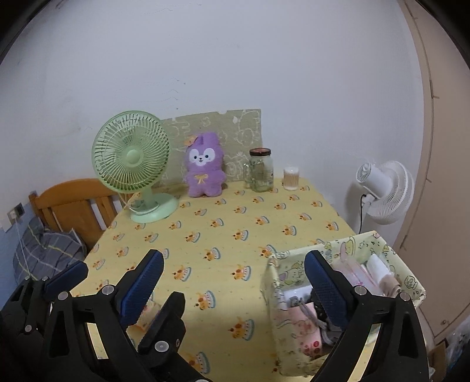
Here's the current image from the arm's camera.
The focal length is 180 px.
Query: Find the true width of the purple plush bunny. [meters]
Result: 0.123
Query: Depth-wise, the white fan or the fabric storage box seen at (284, 274): which comes first?
Result: fabric storage box
Query: Need depth of the purple plush bunny from the camera. [meters]
Result: 0.584
